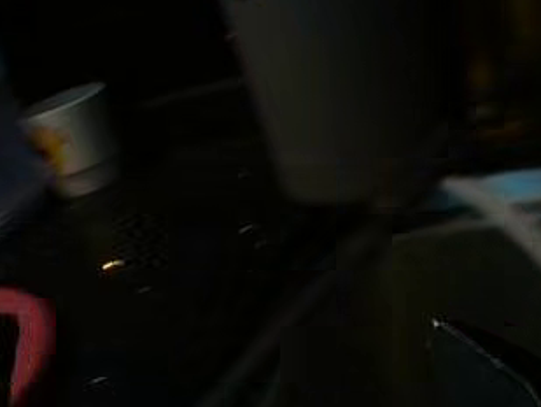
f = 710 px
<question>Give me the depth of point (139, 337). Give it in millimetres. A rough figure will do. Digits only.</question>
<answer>374</answer>
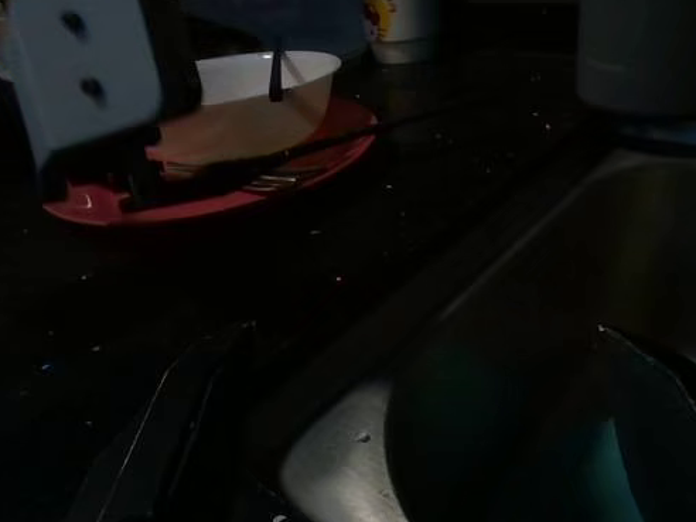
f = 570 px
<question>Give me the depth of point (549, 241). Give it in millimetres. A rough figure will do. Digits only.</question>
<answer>358</answer>
